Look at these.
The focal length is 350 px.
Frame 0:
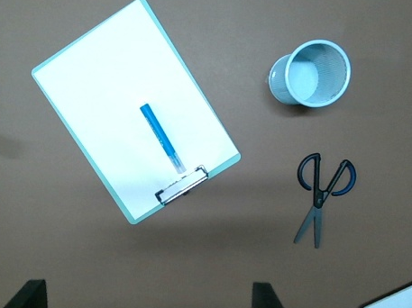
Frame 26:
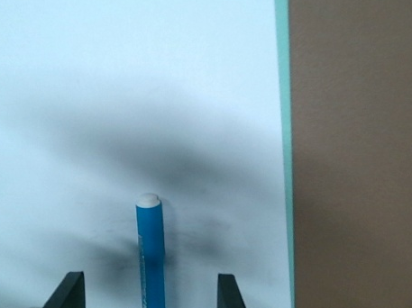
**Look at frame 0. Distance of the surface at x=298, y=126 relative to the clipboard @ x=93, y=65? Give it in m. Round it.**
About 0.35 metres

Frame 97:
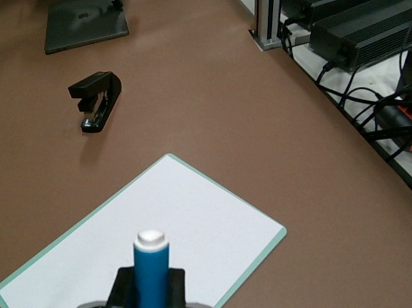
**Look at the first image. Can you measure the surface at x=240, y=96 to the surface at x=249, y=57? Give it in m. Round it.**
About 0.06 metres

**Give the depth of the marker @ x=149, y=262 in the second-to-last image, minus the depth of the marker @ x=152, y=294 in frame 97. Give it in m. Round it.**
0.07 metres

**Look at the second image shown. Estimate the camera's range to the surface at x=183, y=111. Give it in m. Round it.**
About 0.22 metres

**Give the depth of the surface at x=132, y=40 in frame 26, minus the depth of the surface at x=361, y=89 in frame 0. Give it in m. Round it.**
-0.38 metres

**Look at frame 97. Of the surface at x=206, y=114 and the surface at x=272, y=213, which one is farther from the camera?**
The surface at x=206, y=114

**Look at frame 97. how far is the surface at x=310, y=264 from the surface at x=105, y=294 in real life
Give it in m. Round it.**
About 0.24 metres

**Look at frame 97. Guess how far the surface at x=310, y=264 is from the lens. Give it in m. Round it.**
About 0.41 metres

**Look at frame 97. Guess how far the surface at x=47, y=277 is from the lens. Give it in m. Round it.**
About 0.41 metres

